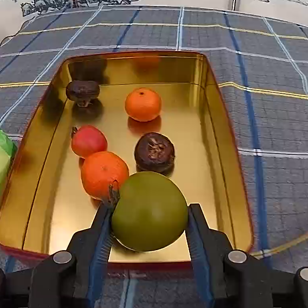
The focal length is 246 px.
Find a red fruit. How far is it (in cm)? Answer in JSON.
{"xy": [89, 141], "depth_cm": 22.0}
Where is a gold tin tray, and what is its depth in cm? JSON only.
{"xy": [215, 124], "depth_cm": 24.3}
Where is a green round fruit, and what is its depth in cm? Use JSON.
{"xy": [149, 211], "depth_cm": 9.7}
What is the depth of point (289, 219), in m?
0.189
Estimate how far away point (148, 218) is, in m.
0.096
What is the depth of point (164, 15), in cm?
49.7
